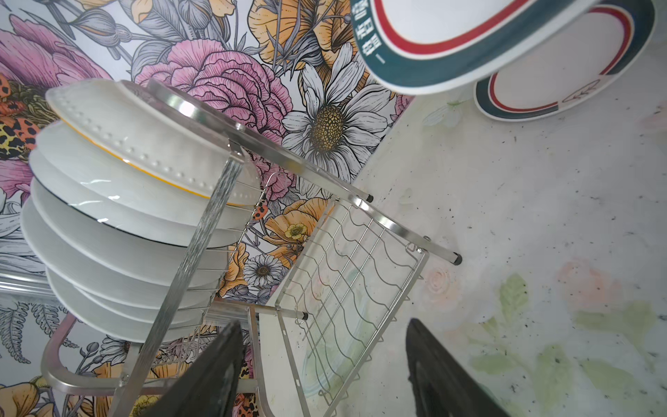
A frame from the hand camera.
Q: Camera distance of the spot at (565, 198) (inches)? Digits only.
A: 10.7
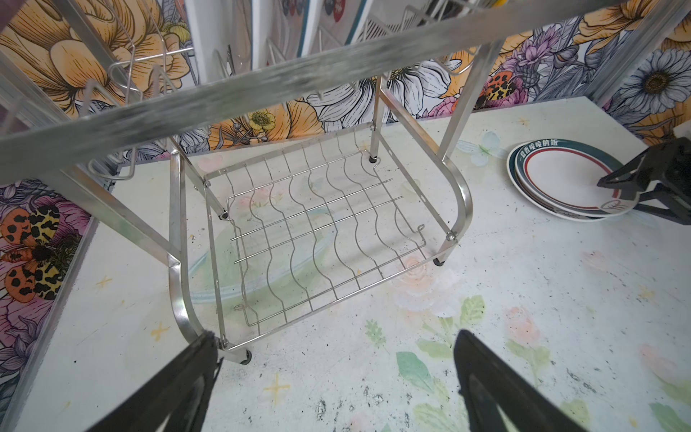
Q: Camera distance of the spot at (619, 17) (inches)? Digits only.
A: 19.9
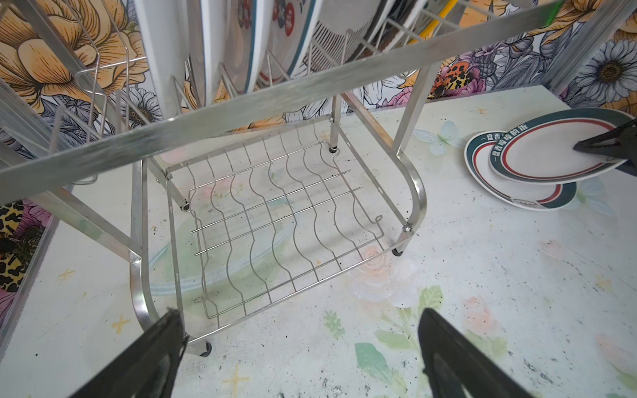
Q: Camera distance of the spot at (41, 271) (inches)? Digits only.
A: 14.7
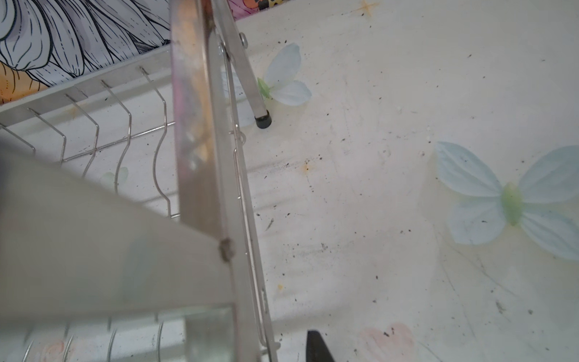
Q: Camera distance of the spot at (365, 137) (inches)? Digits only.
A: 9.1
